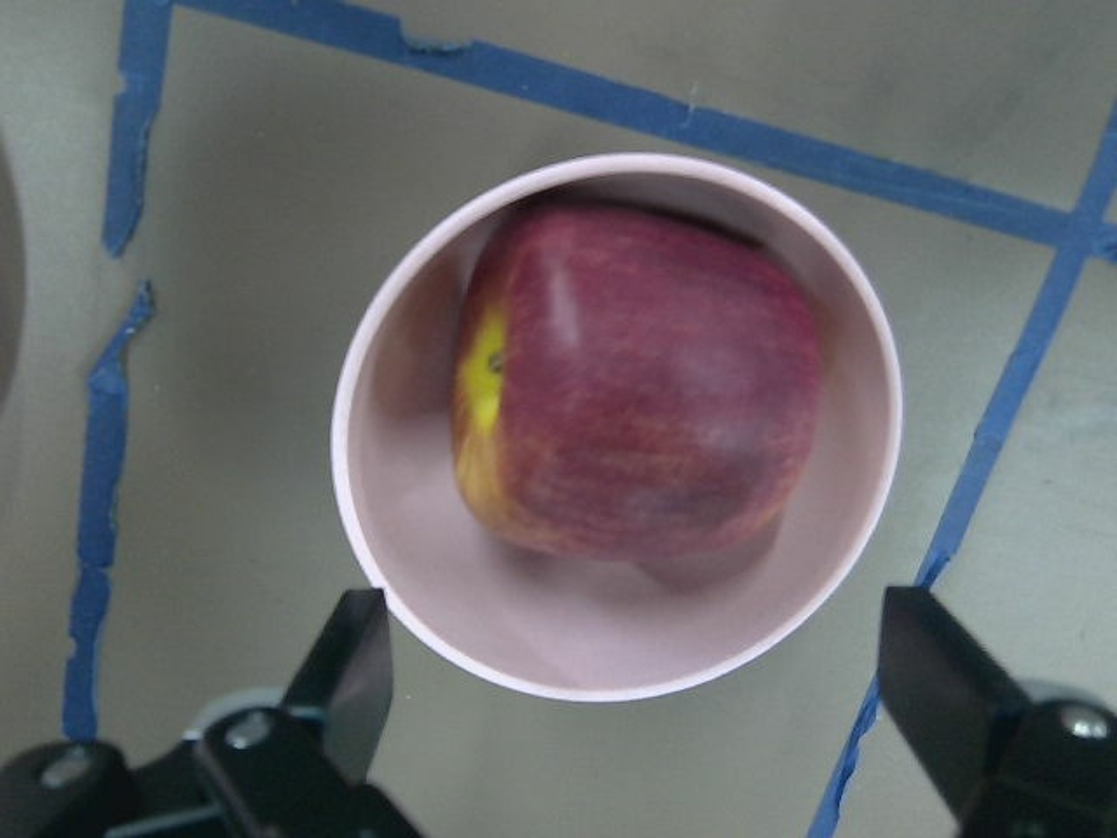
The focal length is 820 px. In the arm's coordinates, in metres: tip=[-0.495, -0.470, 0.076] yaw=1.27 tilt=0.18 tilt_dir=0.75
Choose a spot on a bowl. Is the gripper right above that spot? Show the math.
Bowl: at (576, 629)
Going straight down, the gripper lands at: (578, 479)
Error right in the image ≈ -0.005 m
Error up in the image ≈ -0.028 m
Image right, in the arm's axes = (cos(yaw), sin(yaw)) = (cos(1.27), sin(1.27)) = (0.296, 0.955)
Image up, in the arm's axes = (-sin(yaw), cos(yaw)) = (-0.955, 0.296)
Move = error right × image right + error up × image up = -0.005 × (0.296, 0.955) + (-0.028) × (-0.955, 0.296) = (0.025, -0.013) m
Goal = tip + move = (-0.495, -0.470) + (0.025, -0.013) = (-0.470, -0.483) m
Length of the move = √(0.025² + (-0.013)²) = 0.028 m
Lined up (within 0.02 m)? 0.028 ≥ 0.02, so no
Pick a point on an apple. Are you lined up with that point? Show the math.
Apple: at (637, 367)
Going straight down, the gripper lands at: (578, 479)
Error right in the image ≈ 0.002 m
Error up in the image ≈ 0.049 m
Image right, in the arm's axes = (cos(yaw), sin(yaw)) = (cos(1.27), sin(1.27)) = (0.296, 0.955)
Image up, in the arm's axes = (-sin(yaw), cos(yaw)) = (-0.955, 0.296)
Move = error right × image right + error up × image up = 0.002 × (0.296, 0.955) + 0.049 × (-0.955, 0.296) = (-0.046, 0.016) m
Goal = tip + move = (-0.495, -0.470) + (-0.046, 0.016) = (-0.541, -0.454) m
Length of the move = √((-0.046)² + 0.016²) = 0.049 m
Lined up (within 0.02 m)? 0.049 ≥ 0.02, so no
